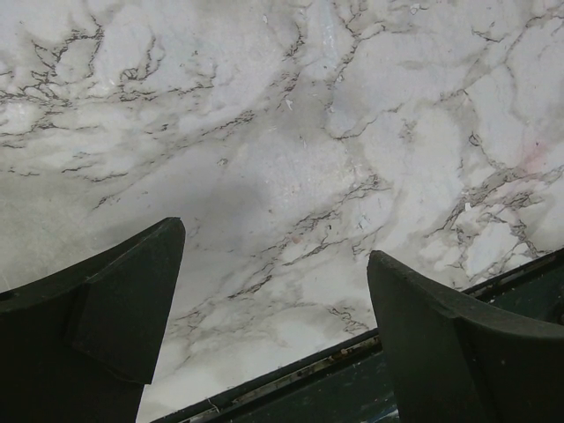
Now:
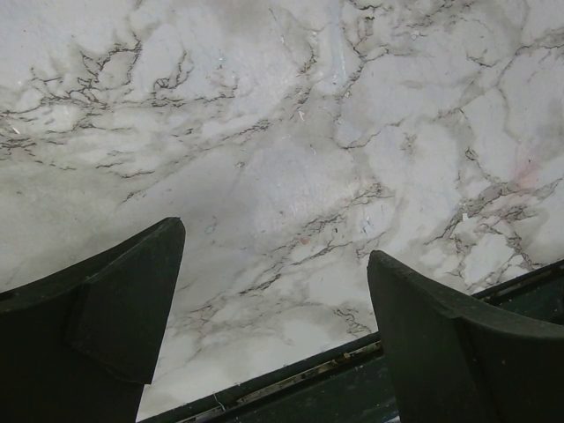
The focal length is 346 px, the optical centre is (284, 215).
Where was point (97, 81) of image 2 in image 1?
[54, 74]
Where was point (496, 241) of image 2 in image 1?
[500, 229]
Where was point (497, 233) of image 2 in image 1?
[501, 221]
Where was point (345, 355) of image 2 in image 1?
[343, 351]
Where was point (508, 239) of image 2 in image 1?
[512, 227]
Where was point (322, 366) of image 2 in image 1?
[319, 363]
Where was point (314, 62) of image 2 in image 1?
[301, 43]
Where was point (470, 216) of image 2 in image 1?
[472, 205]
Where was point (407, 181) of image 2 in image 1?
[406, 171]
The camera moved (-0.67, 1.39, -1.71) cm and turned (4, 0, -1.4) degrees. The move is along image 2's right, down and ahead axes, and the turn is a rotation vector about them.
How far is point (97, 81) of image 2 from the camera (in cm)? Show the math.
Match in image 1: (54, 74)
Lens distortion: small
Without the rotation = (54, 74) rotated by (-4, 0, 1.4) degrees = (63, 96)
Shift in x = 63 - 97 = -34 px
Pixels from centre = 63 - 284 = -221 px
Depth = (focal length * move right - pixels from centre * move ahead) / shift = (346 * (-0.67) - (-221) * (-1.71)) / (-34) = (-231.82 - 377.91) / (-34) = -609.73 / (-34) = 17.9 cm
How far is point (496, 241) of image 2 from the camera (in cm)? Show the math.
Match in image 1: (500, 229)
Lens distortion: small
Without the rotation = (500, 229) rotated by (-4, 0, 1.4) degrees = (501, 259)
Shift in y = 259 - 241 = 18 px
Pixels from centre = 259 - 215 = 44 px
Depth = (focal length * move down - pixels from centre * move ahead) / shift = (346 * 1.39 - 44 * (-1.71)) / 18 = (480.94 - (-75.24)) / 18 = 556.18 / 18 = 30.9 cm
